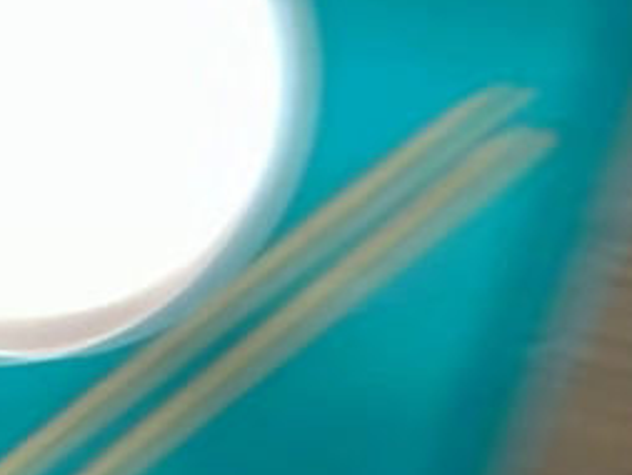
Report the depth value at point 578,216. Answer in inches. Just the number. 11.1
Is point 368,23 more distant from the camera than 8.9 inches? yes
How much is the distance from point 518,3 to point 286,226? Answer in inches. Just the number. 4.2
At what distance from the camera does point 23,451 appear? Answer in inches. Just the number. 10.8
How far back from the lens is point 518,3? Answer in inches. Just the number. 11.3
Estimate how far point 171,373 lies from point 243,151 in the physical scene. Answer in inches. Just the number. 3.2
